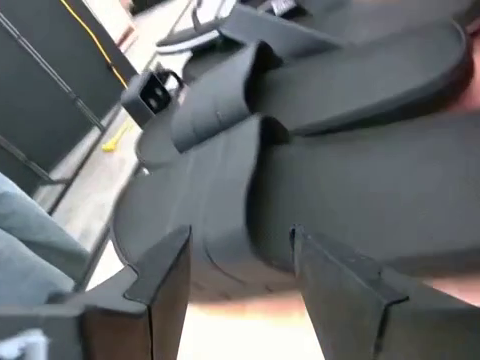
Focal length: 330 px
### how far should the hand go to the side and up or down to be in front of the thong slide at pixel 379,83
Reply in plain English.
To face the thong slide at pixel 379,83 head-on, the hand should translate 10.6 cm right and 4.1 cm up.

### Approach-axis distance from fingertips to the thong slide at pixel 379,83, please. Reply in plain English.
Measured along the approach axis, the fingertips are short of the thong slide at pixel 379,83 by 13.7 cm.

